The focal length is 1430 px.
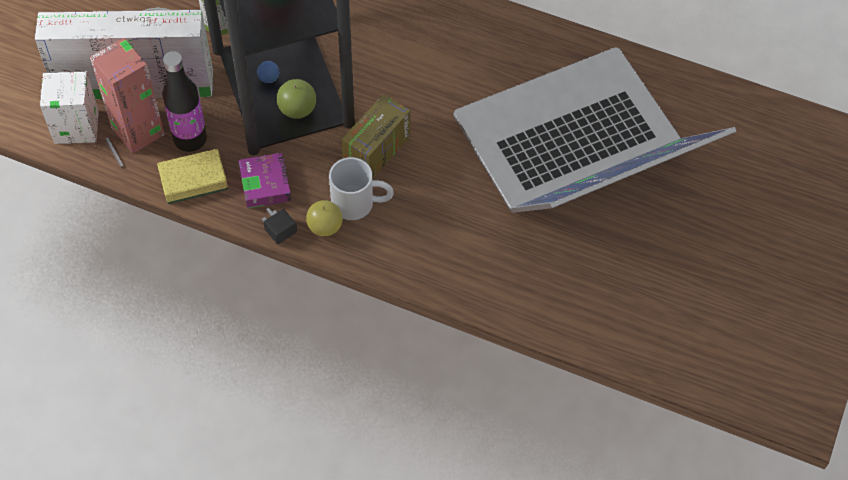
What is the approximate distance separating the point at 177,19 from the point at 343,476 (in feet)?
3.262

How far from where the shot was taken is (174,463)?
2.901 meters

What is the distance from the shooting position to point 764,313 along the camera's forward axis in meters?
2.392

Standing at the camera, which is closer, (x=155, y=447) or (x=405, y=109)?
(x=405, y=109)

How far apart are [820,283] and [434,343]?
0.911m

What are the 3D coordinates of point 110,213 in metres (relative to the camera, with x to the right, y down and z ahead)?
(-0.699, -0.059, 3.193)

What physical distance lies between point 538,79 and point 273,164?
20.14 inches

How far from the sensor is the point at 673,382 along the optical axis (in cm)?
232.6

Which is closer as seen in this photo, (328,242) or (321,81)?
(328,242)

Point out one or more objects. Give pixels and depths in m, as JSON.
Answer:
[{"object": "bottle", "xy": [182, 106], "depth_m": 2.416}, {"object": "ball", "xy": [268, 72], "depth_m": 2.574}]

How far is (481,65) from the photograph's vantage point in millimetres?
2640

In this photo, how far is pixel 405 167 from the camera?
2525 mm

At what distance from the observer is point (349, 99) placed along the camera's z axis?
2.489 meters

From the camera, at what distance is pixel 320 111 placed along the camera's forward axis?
2.576 m

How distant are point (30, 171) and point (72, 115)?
2.727 feet

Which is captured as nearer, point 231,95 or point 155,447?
point 231,95

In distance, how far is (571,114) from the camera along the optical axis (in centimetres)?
257.3

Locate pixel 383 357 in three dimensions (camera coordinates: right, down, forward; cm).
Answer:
(-8.6, 24.8, 302.7)
